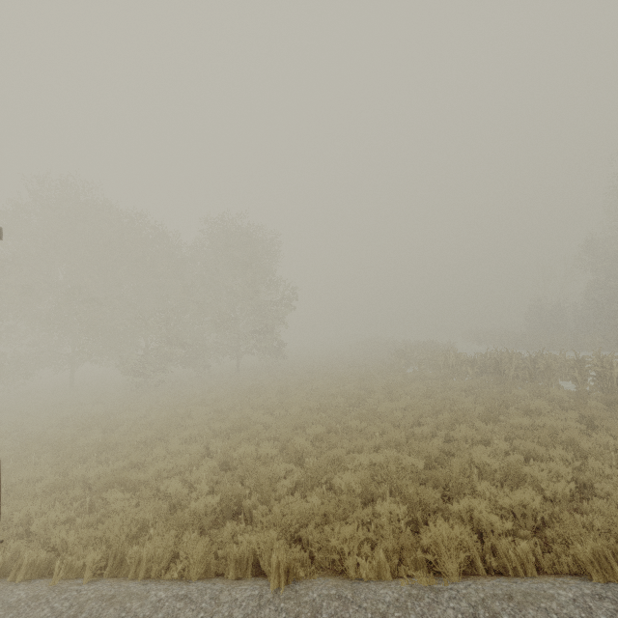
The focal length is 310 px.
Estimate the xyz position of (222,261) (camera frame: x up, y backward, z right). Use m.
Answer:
(3.86, -24.97, -6.98)

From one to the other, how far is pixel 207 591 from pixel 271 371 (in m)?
24.2

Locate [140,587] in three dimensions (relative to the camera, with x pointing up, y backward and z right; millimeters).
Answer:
(-3849, -4270, -2328)

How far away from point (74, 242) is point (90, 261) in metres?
1.79

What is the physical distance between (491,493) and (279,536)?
4.20 m

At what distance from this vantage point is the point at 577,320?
34.3 meters

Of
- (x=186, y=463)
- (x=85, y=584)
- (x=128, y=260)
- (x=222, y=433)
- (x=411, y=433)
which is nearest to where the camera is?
(x=85, y=584)

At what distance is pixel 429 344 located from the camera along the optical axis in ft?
106

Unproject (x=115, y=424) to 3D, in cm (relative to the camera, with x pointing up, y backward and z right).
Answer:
(-504, -1351, -846)

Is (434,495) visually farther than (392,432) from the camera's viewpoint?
No

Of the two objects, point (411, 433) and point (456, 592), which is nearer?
point (456, 592)

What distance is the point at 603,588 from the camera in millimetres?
3686

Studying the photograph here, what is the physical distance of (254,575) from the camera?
4.85 m

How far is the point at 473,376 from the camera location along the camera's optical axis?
17.5 metres

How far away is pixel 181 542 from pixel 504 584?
4999mm

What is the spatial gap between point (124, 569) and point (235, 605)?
2522mm

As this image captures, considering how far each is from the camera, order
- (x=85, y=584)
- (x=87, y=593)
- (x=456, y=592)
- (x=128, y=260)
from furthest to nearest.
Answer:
(x=128, y=260), (x=85, y=584), (x=87, y=593), (x=456, y=592)

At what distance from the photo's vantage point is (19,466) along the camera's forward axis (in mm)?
9375

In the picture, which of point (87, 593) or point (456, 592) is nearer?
point (456, 592)

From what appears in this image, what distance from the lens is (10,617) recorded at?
3.90 m

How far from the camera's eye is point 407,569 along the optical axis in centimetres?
439

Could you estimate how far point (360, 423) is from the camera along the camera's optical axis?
11203 millimetres
